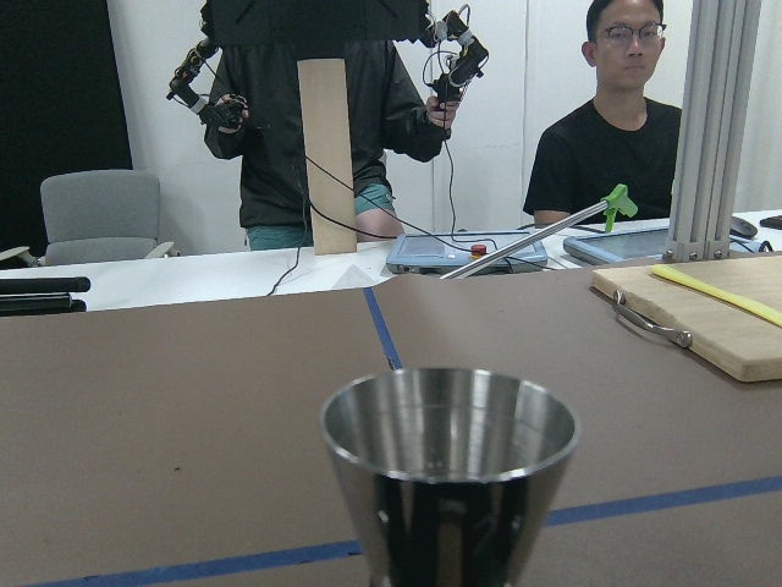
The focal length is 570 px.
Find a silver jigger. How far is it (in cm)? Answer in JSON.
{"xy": [444, 525], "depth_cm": 18.8}
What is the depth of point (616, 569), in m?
0.24
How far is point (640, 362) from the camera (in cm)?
43.4
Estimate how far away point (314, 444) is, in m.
0.35
